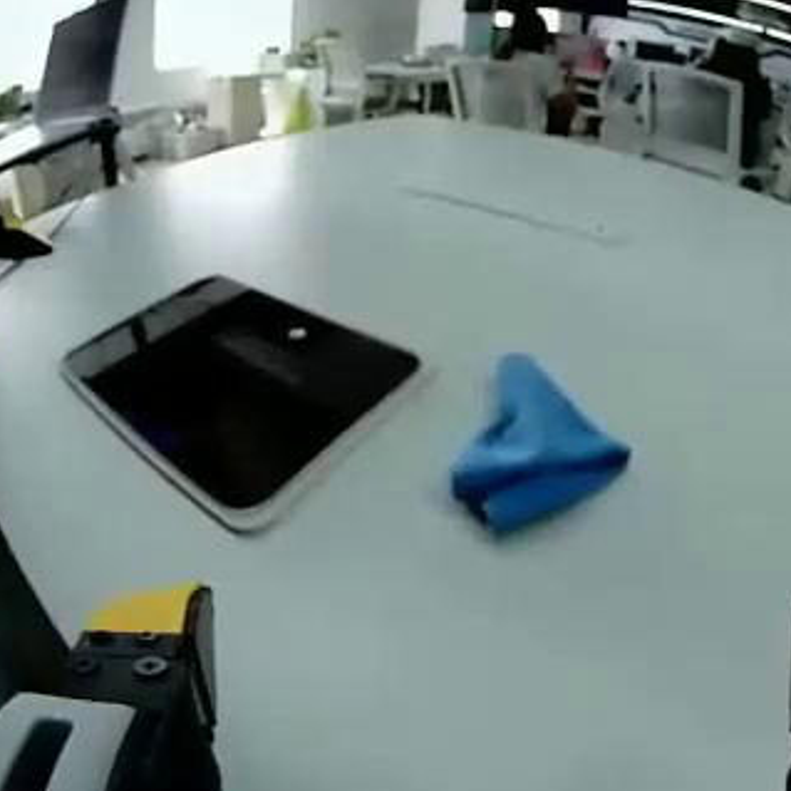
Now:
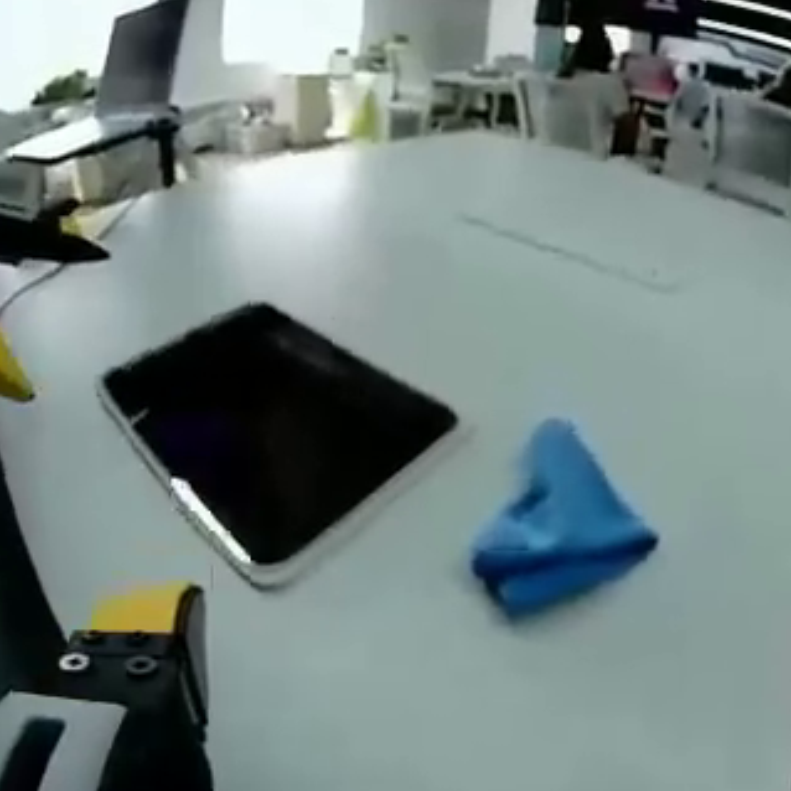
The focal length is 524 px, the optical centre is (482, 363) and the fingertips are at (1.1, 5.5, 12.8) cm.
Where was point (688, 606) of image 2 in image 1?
[666, 516]
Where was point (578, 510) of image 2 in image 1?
[549, 428]
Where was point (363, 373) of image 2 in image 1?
[322, 328]
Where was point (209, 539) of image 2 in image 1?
[183, 490]
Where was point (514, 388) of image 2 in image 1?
[471, 334]
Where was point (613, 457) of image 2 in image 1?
[575, 388]
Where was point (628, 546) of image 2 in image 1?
[602, 460]
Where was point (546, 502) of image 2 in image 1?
[516, 424]
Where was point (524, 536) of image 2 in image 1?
[499, 457]
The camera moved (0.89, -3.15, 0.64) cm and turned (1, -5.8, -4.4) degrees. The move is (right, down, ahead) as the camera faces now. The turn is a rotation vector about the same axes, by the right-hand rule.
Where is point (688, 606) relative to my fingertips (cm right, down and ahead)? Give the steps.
Match in image 1: (666, 516)
Lens distortion: too large to triangulate
Estimated depth ≈ 22.6 cm
Right of the camera ≈ 10.2 cm
Down from the camera ≈ 12.1 cm
Offset = (right, down, depth) - fingertips = (10.2, 12.1, 22.6) - (1.1, 5.5, 12.8) = (9.1, 6.6, 9.8) cm
Is that point where the fingertips would close? no
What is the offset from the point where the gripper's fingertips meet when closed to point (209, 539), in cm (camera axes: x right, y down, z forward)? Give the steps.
Match in image 1: (183, 490)
Lens distortion: too large to triangulate
Estimated depth ≈ 23.0 cm
Right of the camera ≈ -13.9 cm
Down from the camera ≈ 8.9 cm
Offset = (right, down, depth) - fingertips = (-13.9, 8.9, 23.0) - (1.1, 5.5, 12.8) = (-15.0, 3.4, 10.2) cm
Is that point where the fingertips would close? no
